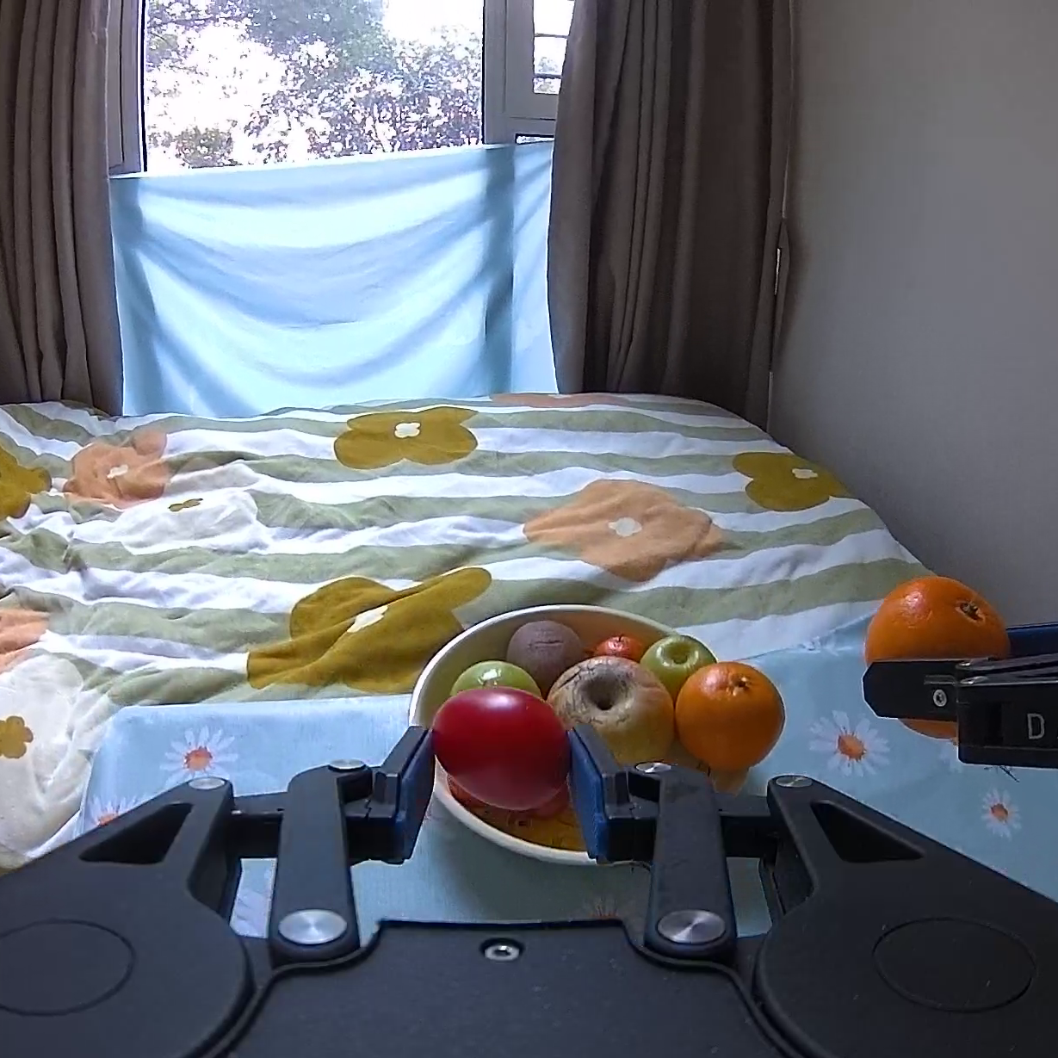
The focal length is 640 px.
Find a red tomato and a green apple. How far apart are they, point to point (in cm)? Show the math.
Red tomato: pixel (500, 739), depth: about 13.8 cm
Green apple: pixel (677, 654), depth: about 37.6 cm
Difference in the image plane: about 10.6 cm
Depth difference = 37.6 - 13.8 = 23.8 cm
Total distance = sqrt(difference in the image plane^2 + depth difference^2) = sqrt(10.6^2 + 23.8^2) = 26.1 cm
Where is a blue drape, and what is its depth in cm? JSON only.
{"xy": [361, 277], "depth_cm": 139.9}
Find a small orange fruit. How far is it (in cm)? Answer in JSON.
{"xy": [729, 708], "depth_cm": 31.0}
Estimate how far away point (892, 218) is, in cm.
89.5
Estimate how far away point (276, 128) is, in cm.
116.3
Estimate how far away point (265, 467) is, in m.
1.05
